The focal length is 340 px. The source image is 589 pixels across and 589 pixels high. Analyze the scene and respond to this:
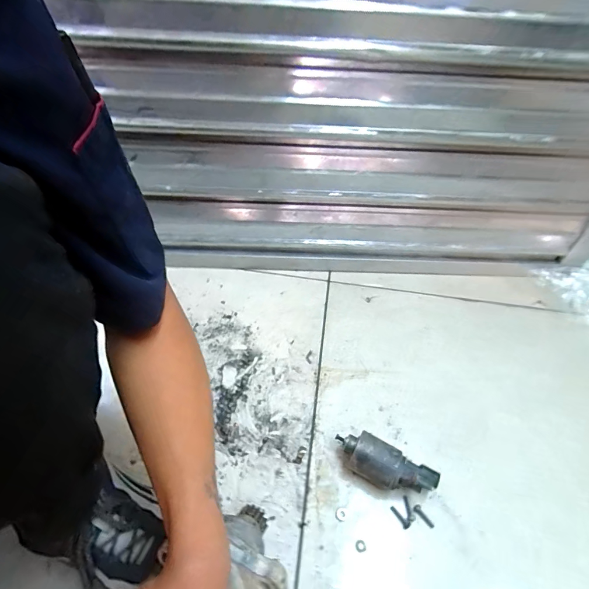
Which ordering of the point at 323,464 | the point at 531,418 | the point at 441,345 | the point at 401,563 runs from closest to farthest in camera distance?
the point at 401,563 < the point at 323,464 < the point at 531,418 < the point at 441,345

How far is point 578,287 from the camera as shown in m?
0.68

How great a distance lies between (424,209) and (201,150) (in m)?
0.43

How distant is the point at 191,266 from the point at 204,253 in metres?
0.04

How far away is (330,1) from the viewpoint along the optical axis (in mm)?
436

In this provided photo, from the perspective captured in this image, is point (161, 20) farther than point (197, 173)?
No

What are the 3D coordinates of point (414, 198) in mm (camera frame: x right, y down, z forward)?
(225, -181, 634)

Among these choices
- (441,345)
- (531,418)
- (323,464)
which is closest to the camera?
(323,464)

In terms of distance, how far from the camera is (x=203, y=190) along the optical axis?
61.2 centimetres

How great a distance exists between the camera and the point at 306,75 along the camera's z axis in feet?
1.64

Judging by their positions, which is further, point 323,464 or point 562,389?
point 562,389

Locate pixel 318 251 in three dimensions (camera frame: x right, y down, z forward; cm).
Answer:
(5.1, -9.3, 72.8)

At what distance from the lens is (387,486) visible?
0.43 metres

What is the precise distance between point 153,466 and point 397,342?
0.47 meters

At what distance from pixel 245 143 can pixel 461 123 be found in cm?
35.3

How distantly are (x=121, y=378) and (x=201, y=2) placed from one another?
0.46m

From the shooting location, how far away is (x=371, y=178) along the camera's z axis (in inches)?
24.17

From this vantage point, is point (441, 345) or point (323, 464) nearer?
point (323, 464)

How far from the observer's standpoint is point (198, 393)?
31.4cm

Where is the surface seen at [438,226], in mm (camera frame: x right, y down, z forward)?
(295, -140, 693)

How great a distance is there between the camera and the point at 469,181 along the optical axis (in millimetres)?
611

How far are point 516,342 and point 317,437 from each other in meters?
0.41

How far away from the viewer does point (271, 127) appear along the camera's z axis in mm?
543
